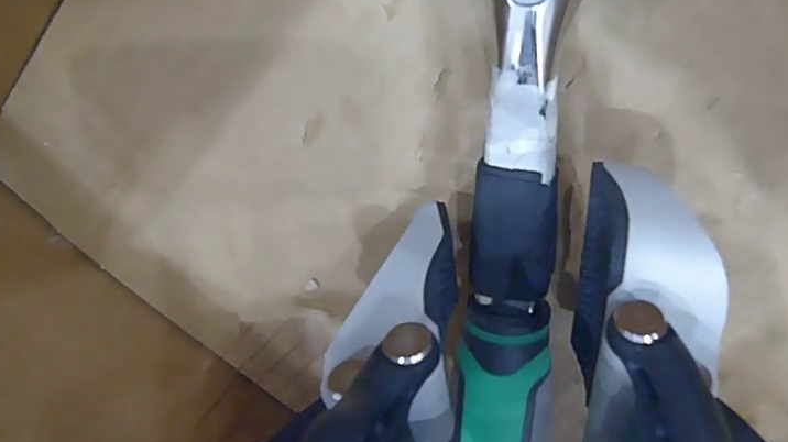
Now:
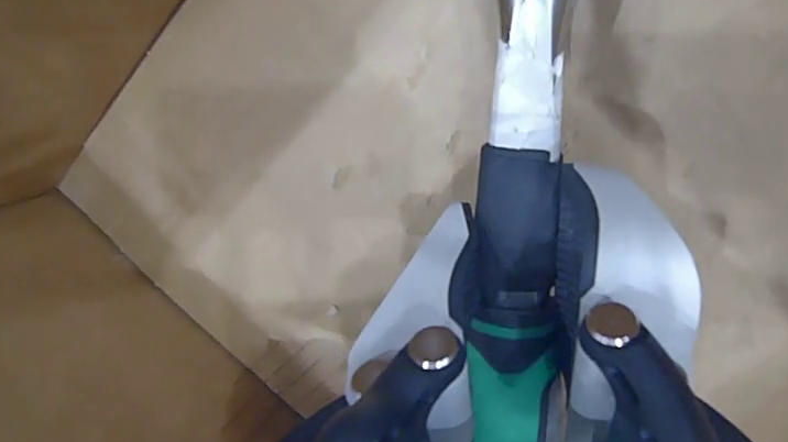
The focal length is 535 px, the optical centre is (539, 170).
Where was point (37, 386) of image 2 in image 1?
out of view
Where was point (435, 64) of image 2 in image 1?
out of view
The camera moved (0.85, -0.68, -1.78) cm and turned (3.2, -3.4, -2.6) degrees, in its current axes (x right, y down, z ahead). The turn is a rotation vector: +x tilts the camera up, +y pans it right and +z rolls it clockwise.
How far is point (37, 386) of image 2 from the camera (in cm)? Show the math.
In image 1: out of view, so can't triangulate
Estimated depth ≈ 12.7 cm
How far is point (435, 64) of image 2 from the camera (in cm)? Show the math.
In image 1: out of view, so can't triangulate
Estimated depth ≈ 13.9 cm
